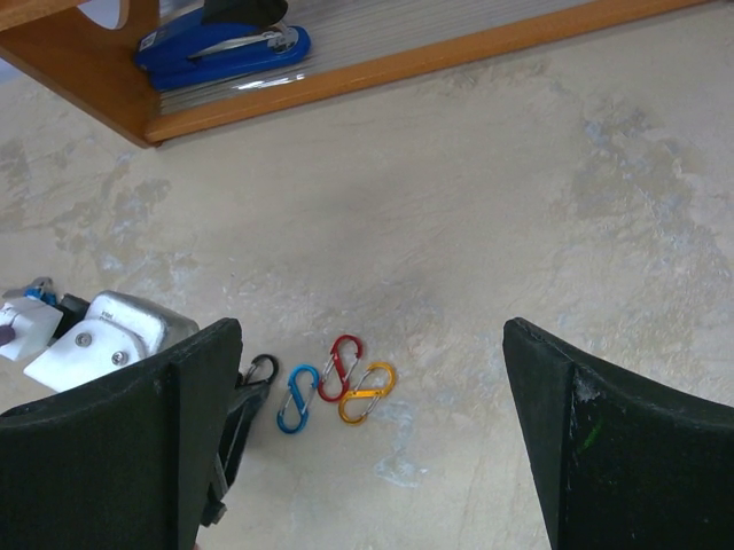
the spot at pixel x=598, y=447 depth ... 0.087 meters
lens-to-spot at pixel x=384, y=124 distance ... 0.366 meters
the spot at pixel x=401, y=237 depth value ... 0.344 meters
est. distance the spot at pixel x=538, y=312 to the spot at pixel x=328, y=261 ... 0.160 meters
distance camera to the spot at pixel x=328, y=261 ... 0.354 meters
